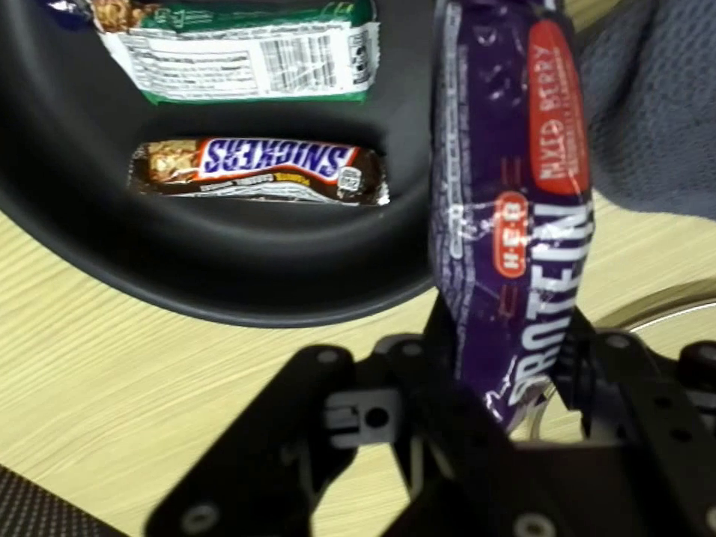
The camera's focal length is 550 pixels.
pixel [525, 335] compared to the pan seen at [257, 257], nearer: Pixel [525, 335].
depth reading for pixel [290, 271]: 339 mm.
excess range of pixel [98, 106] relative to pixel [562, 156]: 193 mm.
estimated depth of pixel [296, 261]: 341 mm.
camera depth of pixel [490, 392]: 102 mm.
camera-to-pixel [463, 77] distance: 118 mm.
